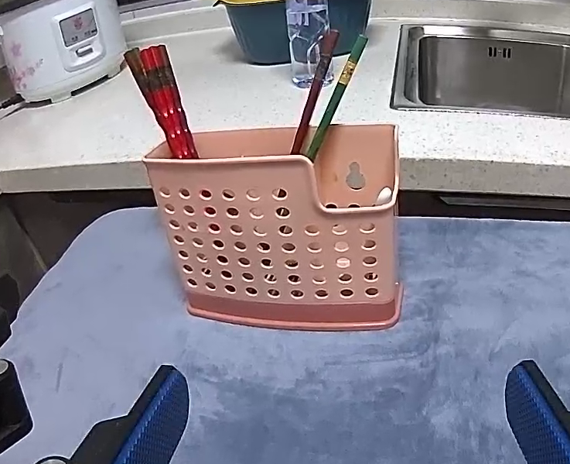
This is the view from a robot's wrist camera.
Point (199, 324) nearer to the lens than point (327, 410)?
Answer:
No
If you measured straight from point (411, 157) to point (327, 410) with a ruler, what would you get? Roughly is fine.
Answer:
264 millimetres
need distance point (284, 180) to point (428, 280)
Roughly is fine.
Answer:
163 millimetres
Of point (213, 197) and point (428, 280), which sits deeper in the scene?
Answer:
Point (428, 280)
